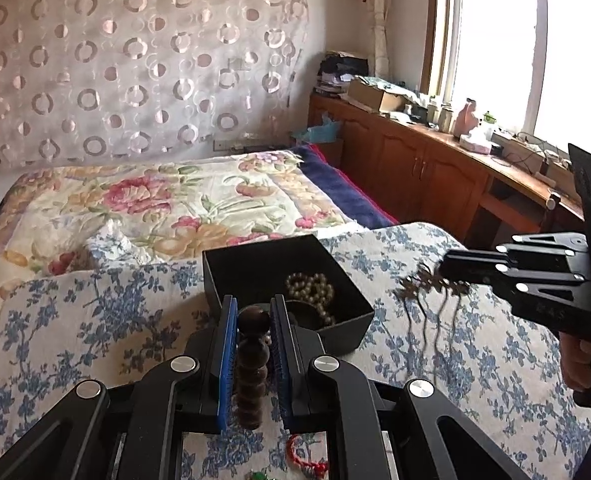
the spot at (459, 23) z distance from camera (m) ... 1.44
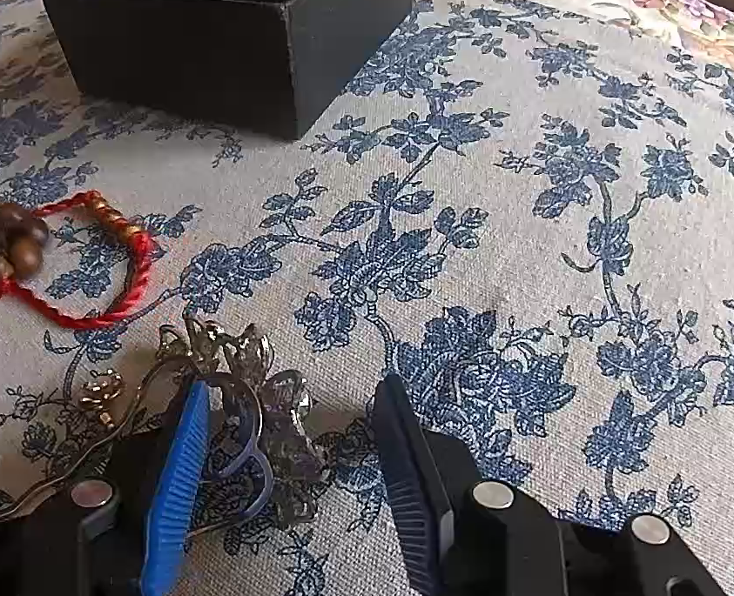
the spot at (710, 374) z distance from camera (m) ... 0.14
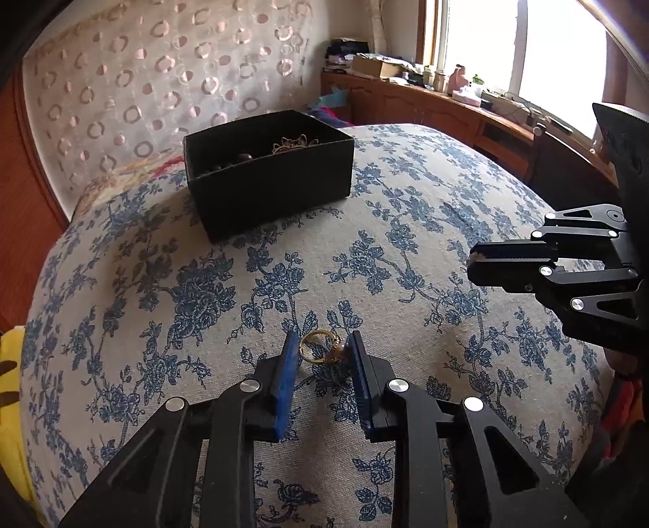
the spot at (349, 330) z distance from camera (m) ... 0.14
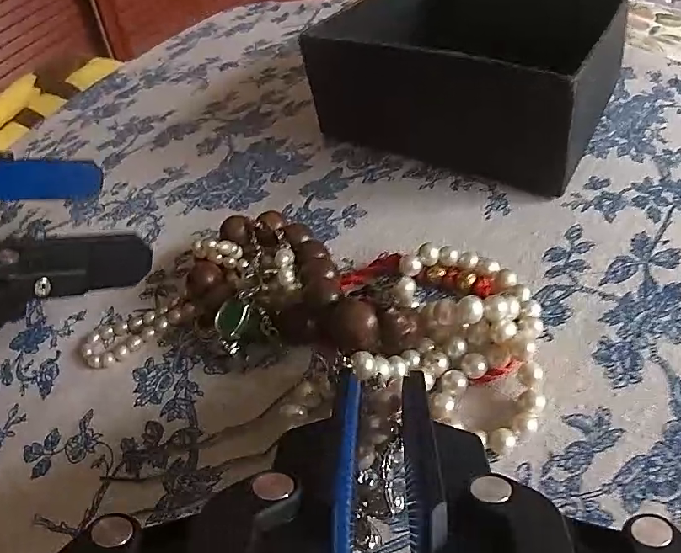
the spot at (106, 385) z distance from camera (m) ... 0.18
